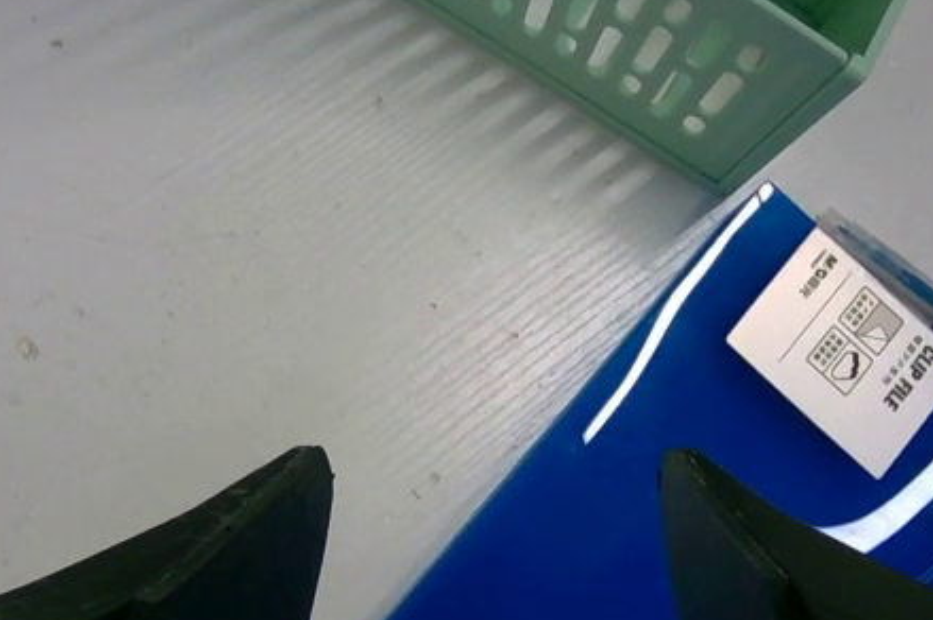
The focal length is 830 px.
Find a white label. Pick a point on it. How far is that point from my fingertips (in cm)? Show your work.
Where the fingertips would meet: pixel (491, 465), depth ≈ 14.9 cm
White label: pixel (827, 336), depth ≈ 27.1 cm
Forward = object depth - fingertip depth = 27.1 - 14.9 = 12.2 cm
Right of the fingertips ≈ 10.5 cm
Down from the fingertips ≈ -2.9 cm
Distance = sqrt(forward^2 + right^2 + down^2) = sqrt(12.2^2 + 10.5^2 + (-2.9)^2) = 16.4 cm
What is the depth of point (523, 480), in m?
0.259
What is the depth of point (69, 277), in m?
0.247
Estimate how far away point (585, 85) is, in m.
0.275
